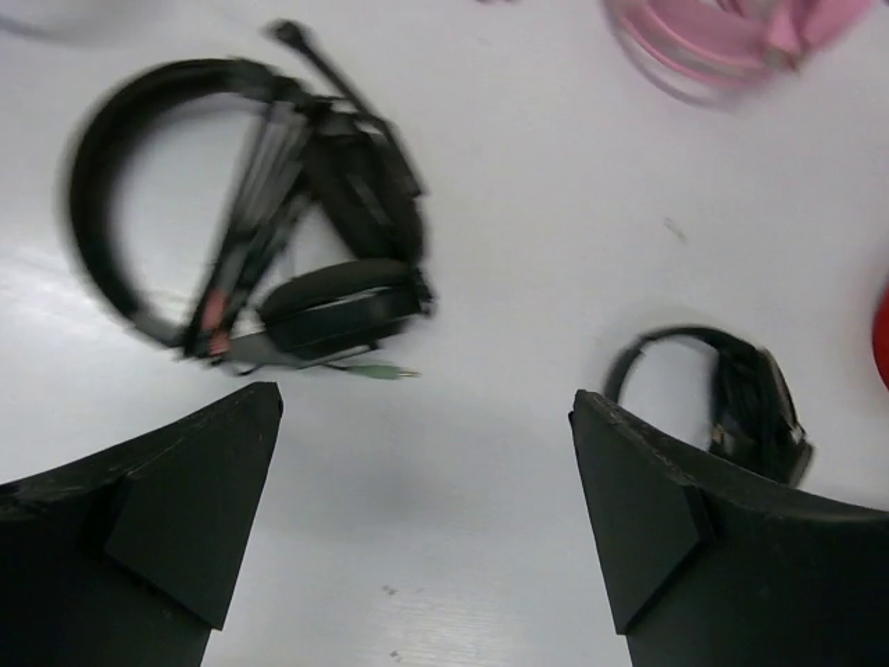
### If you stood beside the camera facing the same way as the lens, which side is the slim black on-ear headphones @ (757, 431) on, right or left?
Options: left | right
right

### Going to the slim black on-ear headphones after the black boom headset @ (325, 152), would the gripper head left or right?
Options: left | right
right

